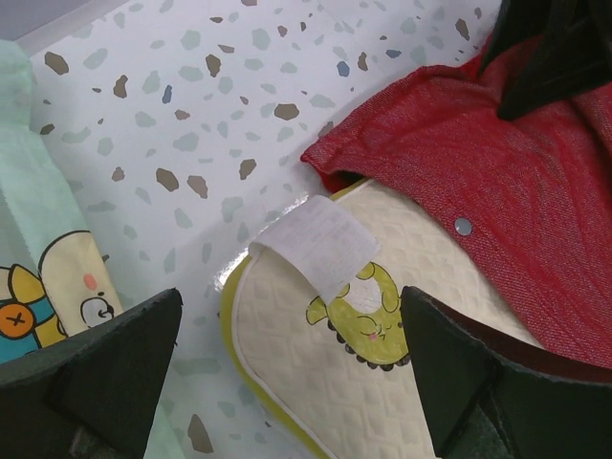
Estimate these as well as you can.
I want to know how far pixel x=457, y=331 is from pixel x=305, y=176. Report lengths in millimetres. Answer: ~226 millimetres
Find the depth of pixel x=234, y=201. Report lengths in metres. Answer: 0.29 metres or so.
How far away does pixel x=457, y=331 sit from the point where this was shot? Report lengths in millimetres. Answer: Approximately 96 millimetres.
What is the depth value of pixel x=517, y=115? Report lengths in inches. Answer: Its depth is about 12 inches.
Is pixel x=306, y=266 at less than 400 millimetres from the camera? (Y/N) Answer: Y
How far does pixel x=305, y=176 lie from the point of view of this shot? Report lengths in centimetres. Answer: It's roughly 31 centimetres from the lens.
